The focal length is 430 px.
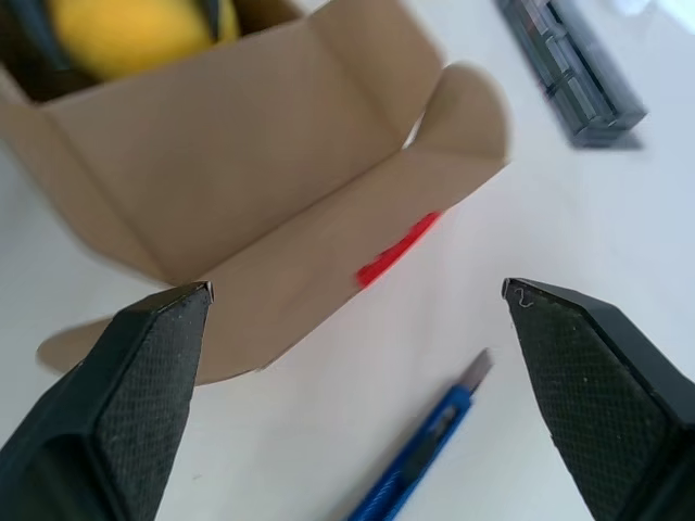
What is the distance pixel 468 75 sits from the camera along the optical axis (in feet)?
0.718

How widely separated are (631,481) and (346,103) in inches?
9.10

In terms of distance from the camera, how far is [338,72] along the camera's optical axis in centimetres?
24.9

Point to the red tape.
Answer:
(397, 249)

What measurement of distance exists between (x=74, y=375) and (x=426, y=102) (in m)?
0.227

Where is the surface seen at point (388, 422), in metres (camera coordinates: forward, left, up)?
(0.206, -0.024, -0.079)

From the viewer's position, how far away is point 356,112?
0.837ft

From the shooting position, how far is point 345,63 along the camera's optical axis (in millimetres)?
248

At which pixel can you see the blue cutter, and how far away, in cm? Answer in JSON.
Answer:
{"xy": [418, 456], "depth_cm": 19.5}

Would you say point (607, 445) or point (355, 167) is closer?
point (607, 445)

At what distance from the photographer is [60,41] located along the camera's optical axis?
7.41 inches

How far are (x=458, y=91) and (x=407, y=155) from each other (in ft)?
0.150

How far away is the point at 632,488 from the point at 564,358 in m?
0.022

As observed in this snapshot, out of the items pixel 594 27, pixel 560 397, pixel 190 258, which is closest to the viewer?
pixel 560 397

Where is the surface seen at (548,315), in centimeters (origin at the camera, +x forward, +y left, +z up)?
(8.3, -4.1, -1.1)

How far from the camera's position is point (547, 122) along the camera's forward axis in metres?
0.366

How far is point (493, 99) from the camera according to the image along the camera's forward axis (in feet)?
0.699

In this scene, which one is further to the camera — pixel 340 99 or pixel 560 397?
pixel 340 99

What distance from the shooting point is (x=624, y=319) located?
7.1cm
